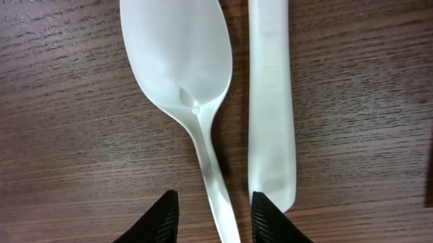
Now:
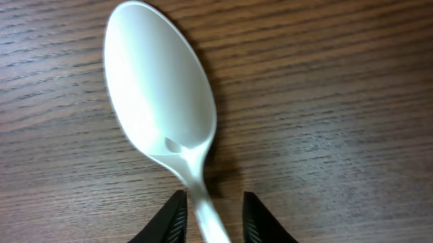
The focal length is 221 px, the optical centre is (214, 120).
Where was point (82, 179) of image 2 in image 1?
[335, 24]
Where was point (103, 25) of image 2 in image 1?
out of view
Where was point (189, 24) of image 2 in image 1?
out of view
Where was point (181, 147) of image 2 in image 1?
moved
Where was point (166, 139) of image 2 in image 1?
moved
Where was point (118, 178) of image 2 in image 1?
[387, 19]
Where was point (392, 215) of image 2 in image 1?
out of view
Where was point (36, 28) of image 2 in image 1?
out of view
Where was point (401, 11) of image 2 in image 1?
out of view
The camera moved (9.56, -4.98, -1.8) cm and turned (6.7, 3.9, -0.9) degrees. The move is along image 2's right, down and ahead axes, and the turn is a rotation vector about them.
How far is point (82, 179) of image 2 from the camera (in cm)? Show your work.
Match in image 1: (335, 24)
Lens distortion: small
With the camera's turn undone = (335, 24) rotated by (-6.7, -3.9, 0.9) degrees = (313, 58)
Parallax in x = 313 - 82 = 231 px
Pixels from centre = 313 - 214 = 99 px
Depth = (focal length * move right - pixels from centre * move ahead) / parallax = (221 * 9.56 - 99 * (-1.8)) / 231 = (2112.76 - (-178.2)) / 231 = 2290.96 / 231 = 9.9 cm
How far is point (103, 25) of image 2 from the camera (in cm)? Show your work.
Match in image 1: out of view, so can't triangulate
Depth ~ 7.4 cm
